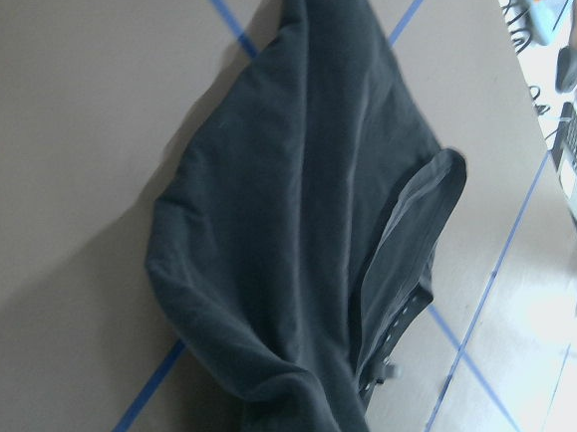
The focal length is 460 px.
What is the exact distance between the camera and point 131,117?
318 mm

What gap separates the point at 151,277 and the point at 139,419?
0.347 ft

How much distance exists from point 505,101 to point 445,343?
0.368 meters

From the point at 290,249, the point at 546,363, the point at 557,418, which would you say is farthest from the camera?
the point at 557,418

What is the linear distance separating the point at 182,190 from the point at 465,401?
1.797 ft

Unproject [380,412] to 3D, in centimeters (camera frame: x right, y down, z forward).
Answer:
(10.5, 22.6, 53.0)

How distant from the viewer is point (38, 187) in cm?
28.3

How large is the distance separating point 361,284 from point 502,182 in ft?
1.188

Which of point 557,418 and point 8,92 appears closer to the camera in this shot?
point 8,92

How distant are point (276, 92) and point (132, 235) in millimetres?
161

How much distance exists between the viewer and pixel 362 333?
46.9 cm

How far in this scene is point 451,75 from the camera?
585 mm

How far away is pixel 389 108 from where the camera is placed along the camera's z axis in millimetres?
500

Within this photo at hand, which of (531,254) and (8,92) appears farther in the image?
(531,254)

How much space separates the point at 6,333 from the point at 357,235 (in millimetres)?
310

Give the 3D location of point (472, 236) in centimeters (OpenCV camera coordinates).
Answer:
(25.9, 2.9, 64.9)

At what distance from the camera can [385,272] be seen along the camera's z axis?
0.511 m

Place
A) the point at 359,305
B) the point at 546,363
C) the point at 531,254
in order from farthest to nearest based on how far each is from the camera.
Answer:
the point at 546,363 > the point at 531,254 > the point at 359,305

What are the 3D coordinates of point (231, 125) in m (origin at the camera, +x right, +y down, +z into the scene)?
(-0.044, -0.070, 0.361)

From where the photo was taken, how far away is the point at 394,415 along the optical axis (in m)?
0.549

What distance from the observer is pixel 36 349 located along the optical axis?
287 mm

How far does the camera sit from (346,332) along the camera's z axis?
446 millimetres
